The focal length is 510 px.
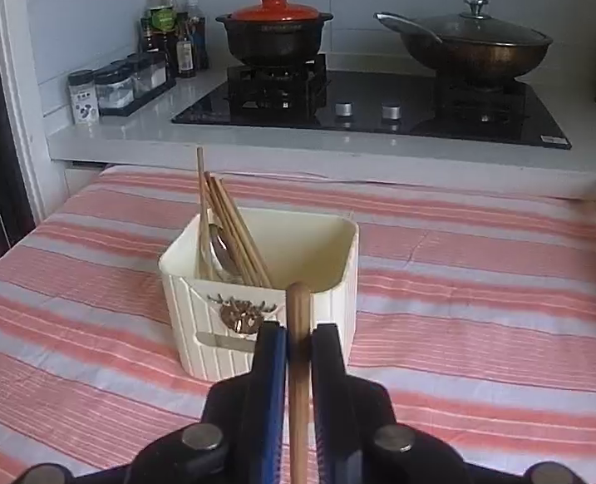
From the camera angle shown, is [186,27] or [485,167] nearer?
[485,167]

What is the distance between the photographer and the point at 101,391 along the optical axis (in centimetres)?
46.0

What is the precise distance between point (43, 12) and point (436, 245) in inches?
33.24

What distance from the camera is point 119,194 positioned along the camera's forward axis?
81.0 cm

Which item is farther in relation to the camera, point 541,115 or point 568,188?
point 541,115

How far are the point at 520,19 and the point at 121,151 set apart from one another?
39.11 inches

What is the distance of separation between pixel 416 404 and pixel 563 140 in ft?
2.015

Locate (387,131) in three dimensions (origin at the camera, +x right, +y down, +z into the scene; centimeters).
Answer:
(15.7, -19.0, 86.7)

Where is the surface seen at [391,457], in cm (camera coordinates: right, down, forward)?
(1.3, 3.1, 6.9)

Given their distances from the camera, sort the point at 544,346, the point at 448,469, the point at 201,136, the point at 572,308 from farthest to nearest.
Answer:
the point at 201,136 > the point at 572,308 > the point at 544,346 > the point at 448,469

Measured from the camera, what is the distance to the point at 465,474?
0.207 feet

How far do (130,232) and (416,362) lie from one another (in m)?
0.441

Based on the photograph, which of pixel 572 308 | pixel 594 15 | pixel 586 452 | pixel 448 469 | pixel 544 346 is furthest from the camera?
pixel 594 15

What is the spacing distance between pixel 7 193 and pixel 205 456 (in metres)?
1.075

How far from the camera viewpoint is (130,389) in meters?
0.465

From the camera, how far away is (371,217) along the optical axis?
731 millimetres

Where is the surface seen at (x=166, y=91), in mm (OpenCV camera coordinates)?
(-314, -354, 1153)

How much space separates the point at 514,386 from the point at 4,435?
1.591 feet

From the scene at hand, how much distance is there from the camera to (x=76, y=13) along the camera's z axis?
95.1cm

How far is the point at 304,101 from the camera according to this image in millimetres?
1013

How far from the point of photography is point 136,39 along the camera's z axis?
3.950 ft

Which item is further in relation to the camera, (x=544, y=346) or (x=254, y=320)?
(x=544, y=346)

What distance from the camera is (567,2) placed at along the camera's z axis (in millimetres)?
1049
